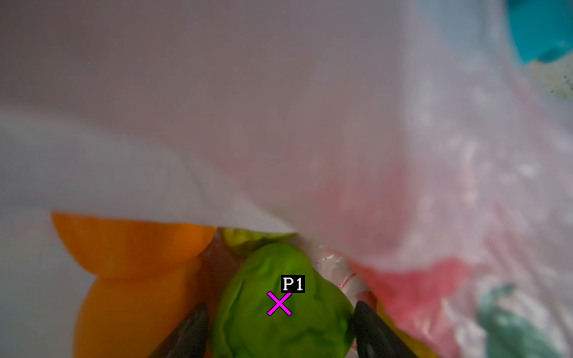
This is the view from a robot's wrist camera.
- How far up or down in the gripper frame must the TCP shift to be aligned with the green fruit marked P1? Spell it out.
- Up: eleven millimetres
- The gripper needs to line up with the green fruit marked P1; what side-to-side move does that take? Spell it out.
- Right: one millimetre
